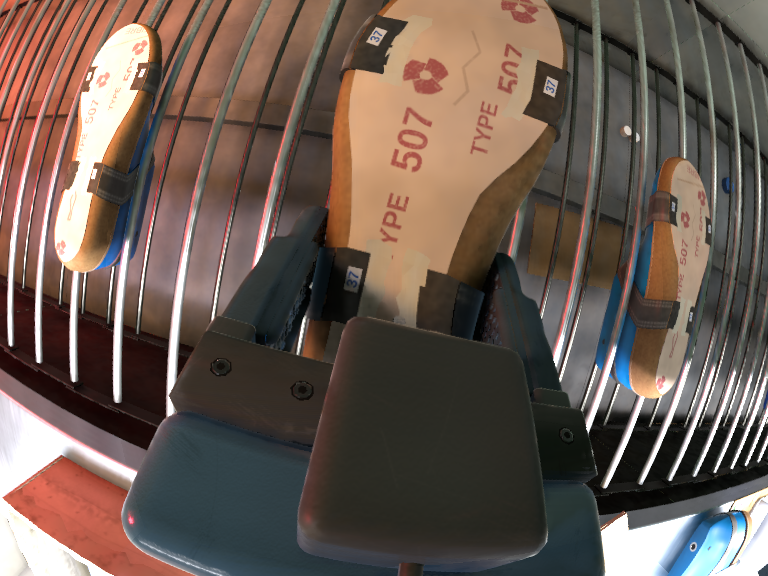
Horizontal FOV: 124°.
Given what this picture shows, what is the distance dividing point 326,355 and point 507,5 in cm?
16.5

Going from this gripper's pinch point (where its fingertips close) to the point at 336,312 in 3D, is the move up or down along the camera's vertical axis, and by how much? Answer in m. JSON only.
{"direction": "down", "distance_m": 0.024}

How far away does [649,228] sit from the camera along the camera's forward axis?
0.277 metres

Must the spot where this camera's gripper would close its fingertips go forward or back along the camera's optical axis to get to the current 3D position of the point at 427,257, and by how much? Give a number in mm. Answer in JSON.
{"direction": "back", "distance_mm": 34}

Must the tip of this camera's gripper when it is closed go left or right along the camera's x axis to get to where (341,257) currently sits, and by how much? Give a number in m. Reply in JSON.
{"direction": "left", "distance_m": 0.024}

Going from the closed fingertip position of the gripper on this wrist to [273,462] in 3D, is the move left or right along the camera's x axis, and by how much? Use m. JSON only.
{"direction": "left", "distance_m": 0.028}

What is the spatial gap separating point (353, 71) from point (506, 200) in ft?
0.253

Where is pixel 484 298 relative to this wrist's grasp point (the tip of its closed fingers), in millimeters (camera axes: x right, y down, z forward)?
(33, 19, -12)

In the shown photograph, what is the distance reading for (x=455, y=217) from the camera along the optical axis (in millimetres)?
122

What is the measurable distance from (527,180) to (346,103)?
0.246 ft

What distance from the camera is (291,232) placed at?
127 millimetres

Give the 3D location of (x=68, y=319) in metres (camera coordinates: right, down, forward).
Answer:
(-0.600, 0.060, 0.485)

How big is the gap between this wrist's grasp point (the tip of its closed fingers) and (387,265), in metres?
0.034

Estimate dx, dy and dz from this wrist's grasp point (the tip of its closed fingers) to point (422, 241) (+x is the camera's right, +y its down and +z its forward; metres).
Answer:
(0.004, -0.001, -0.034)

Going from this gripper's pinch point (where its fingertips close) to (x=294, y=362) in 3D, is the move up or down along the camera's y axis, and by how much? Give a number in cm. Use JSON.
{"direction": "down", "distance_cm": 3.1}

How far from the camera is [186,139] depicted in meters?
0.548

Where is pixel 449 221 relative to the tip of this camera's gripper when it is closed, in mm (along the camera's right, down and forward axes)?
(14, -9, -35)

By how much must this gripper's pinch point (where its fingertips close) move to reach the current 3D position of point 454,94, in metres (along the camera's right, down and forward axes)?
(0.017, -0.058, -0.040)

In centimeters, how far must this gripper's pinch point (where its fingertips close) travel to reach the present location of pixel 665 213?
27.1

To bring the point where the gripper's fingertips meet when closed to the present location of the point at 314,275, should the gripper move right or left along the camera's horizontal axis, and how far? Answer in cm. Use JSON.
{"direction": "left", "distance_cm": 3.7}
